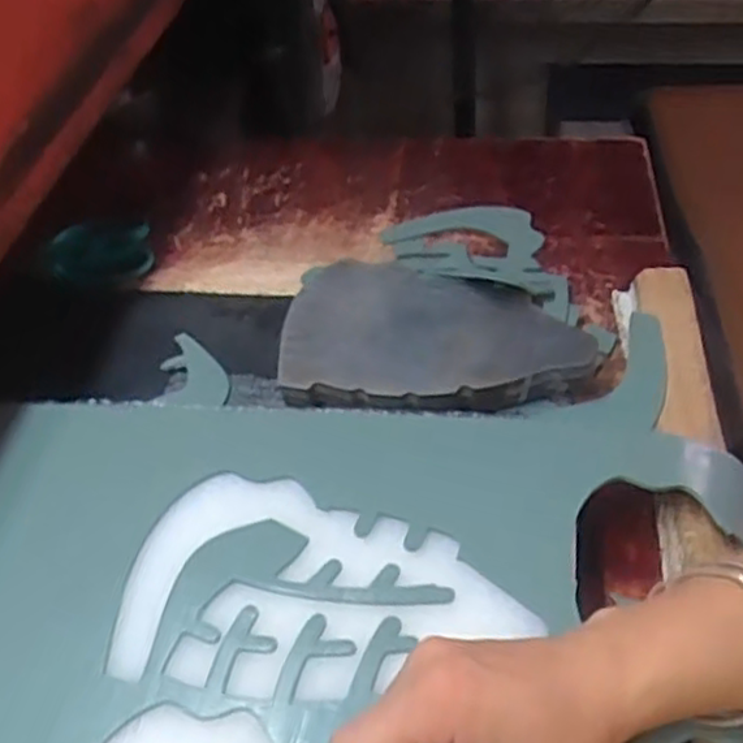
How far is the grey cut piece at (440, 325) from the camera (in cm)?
53.5
